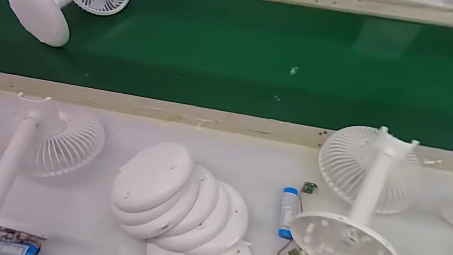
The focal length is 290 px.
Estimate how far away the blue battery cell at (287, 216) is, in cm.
37.6
